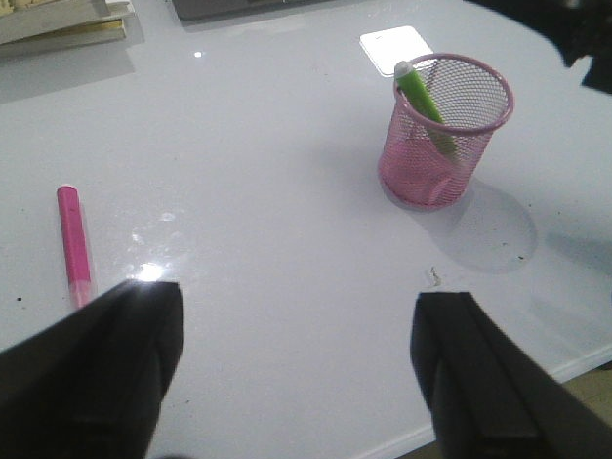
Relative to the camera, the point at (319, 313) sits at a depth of thirty-six centimetres.
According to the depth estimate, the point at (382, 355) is thirty-four centimetres from the camera.
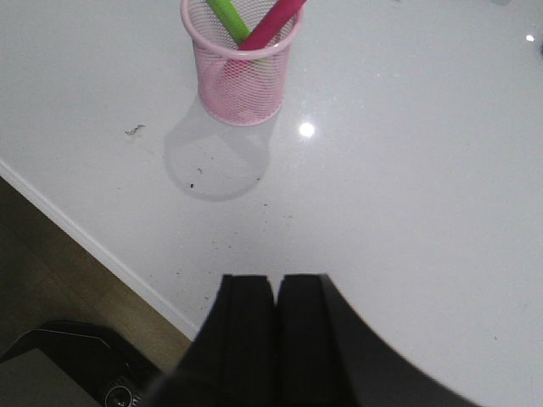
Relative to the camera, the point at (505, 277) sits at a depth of thirty-five centimetres.
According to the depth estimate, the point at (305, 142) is thirty-nine centimetres from the camera.
